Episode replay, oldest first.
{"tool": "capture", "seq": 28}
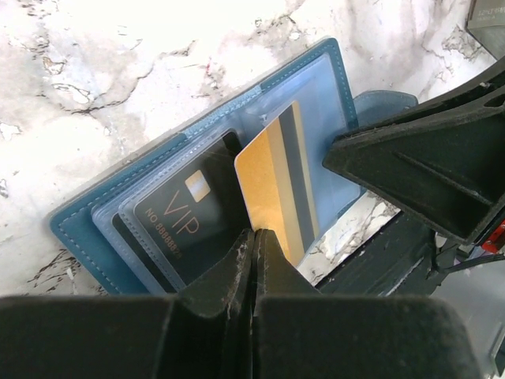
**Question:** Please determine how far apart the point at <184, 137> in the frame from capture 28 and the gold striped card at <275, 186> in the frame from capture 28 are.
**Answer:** 4.7 centimetres

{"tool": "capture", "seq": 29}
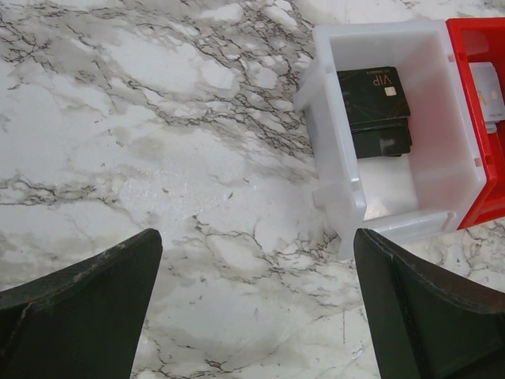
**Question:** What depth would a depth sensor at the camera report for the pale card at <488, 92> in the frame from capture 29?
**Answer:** 34.2 centimetres

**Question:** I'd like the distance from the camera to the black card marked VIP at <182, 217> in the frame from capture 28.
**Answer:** 14.0 centimetres

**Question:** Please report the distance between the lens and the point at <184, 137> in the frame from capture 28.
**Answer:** 14.0 centimetres

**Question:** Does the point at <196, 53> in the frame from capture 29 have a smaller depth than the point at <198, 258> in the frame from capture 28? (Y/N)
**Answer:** N

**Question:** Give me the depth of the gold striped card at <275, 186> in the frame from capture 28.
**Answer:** 15.9 centimetres

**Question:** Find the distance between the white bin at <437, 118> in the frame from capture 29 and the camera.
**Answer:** 28.7 centimetres

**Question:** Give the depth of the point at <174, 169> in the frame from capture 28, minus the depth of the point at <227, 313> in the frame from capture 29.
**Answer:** -15.4 centimetres

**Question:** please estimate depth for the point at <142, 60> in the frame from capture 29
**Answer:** 30.7 centimetres

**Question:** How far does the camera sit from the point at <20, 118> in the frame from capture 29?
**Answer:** 28.4 centimetres

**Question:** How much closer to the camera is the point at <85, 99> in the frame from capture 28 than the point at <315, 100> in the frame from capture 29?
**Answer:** 16.0 centimetres

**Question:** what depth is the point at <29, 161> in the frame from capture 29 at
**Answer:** 28.0 centimetres

